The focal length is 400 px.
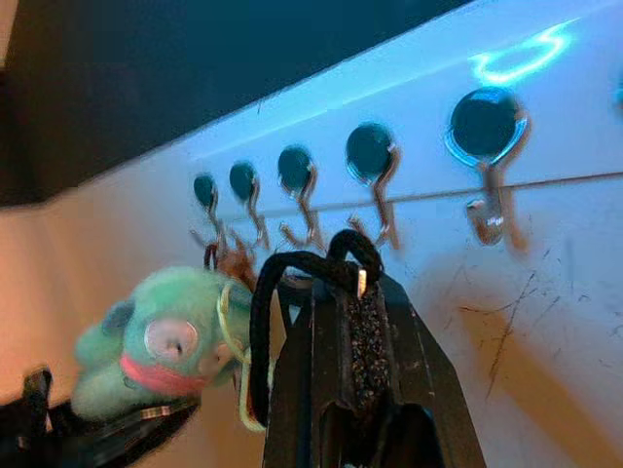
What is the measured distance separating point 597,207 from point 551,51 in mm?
40

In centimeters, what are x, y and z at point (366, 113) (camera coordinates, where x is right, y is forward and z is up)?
(1.9, 14.0, 4.1)

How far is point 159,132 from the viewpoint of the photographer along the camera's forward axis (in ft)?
0.87

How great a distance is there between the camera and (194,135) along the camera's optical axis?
0.23 meters

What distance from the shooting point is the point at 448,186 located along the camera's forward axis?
0.404ft

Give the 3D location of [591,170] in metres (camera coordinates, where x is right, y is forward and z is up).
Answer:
(0.068, 0.096, 0.014)

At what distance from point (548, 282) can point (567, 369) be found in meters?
0.03

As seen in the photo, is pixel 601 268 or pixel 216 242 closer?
pixel 601 268

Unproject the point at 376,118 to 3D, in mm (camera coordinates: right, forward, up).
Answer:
(23, 138, 39)

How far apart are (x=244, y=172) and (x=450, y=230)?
110 millimetres

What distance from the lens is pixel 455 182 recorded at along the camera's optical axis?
121 millimetres

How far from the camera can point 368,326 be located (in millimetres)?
80

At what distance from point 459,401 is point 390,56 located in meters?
0.11

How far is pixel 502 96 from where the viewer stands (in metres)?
0.11

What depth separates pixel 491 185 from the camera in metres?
0.11

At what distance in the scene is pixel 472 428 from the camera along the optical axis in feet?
0.21

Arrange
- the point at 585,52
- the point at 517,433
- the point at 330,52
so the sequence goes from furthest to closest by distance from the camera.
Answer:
the point at 330,52 > the point at 517,433 > the point at 585,52

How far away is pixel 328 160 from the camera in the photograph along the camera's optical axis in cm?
15.7

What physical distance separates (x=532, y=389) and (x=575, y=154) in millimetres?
71

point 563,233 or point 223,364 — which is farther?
point 223,364

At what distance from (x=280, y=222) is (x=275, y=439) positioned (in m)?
0.13

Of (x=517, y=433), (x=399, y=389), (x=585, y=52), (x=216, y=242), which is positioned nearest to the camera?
(x=399, y=389)

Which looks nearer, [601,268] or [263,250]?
[601,268]
